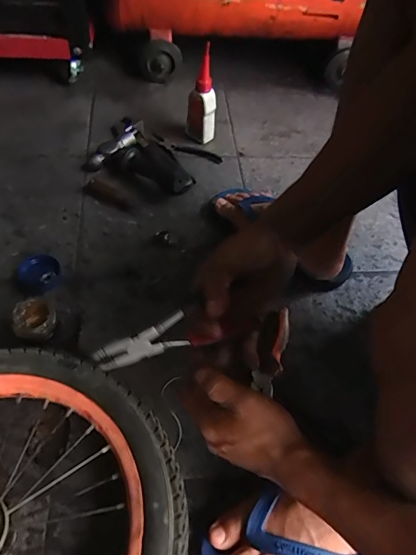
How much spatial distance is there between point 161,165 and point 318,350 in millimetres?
437

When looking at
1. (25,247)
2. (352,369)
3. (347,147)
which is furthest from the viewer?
(25,247)

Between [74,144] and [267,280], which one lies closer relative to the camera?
[267,280]

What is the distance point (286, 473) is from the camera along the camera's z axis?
0.364m

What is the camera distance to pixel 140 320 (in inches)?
24.90

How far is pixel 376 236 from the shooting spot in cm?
76.1

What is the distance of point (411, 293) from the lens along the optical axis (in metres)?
0.190

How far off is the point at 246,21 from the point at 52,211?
1.922 feet

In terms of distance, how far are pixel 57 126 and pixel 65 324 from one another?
0.477 metres

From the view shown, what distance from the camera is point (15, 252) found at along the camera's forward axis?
68.3cm

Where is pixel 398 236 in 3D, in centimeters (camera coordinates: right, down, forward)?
(34.2, -7.4, 77.1)

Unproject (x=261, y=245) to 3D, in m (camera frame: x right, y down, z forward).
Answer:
(0.052, -0.031, 0.422)

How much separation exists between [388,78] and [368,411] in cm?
41.4

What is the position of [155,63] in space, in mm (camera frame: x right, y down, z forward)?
(-118, -478, 958)

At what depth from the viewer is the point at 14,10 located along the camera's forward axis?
989mm

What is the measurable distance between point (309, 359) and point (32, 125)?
0.716 m

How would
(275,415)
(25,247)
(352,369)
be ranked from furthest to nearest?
(25,247)
(352,369)
(275,415)

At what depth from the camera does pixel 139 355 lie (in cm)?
42.4

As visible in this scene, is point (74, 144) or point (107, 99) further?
point (107, 99)

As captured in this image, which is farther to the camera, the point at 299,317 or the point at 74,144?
the point at 74,144

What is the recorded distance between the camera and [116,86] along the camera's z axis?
3.183ft

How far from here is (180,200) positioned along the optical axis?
2.542ft

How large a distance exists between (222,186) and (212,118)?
5.59 inches
